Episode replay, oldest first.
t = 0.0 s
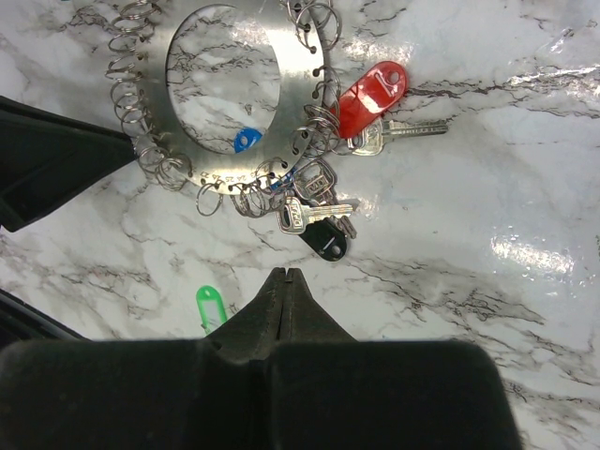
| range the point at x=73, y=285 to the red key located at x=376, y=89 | 34.6cm |
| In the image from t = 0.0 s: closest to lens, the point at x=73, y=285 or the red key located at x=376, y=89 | the red key located at x=376, y=89 |
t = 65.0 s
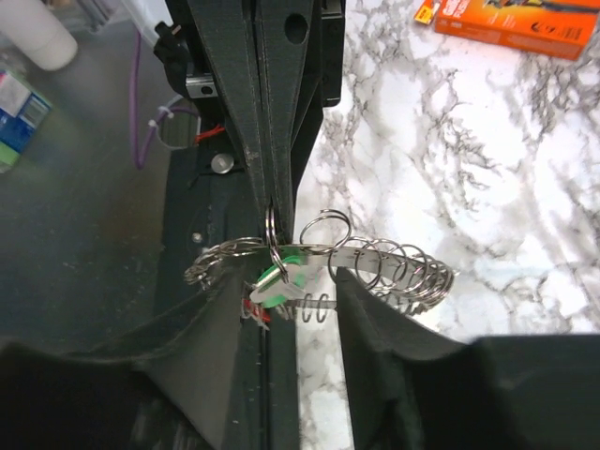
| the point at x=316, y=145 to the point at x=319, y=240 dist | 12.7cm |
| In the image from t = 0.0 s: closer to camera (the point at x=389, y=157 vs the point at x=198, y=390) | the point at x=198, y=390 |
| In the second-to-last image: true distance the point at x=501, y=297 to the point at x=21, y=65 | 39.2cm |
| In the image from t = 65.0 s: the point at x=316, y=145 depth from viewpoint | 46.0cm |
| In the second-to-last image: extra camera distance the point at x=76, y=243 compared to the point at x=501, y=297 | 14.0cm |
